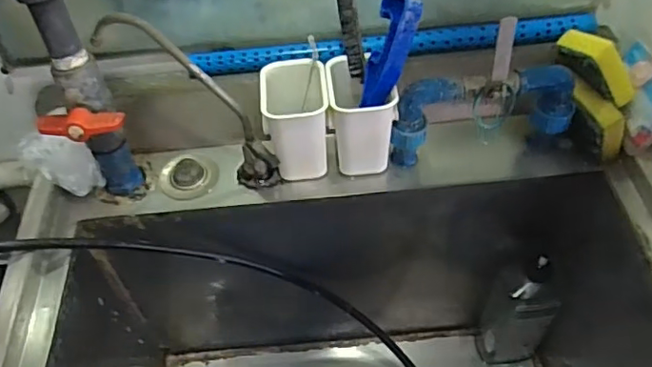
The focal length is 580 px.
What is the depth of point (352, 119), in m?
0.628
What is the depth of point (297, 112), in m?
0.619
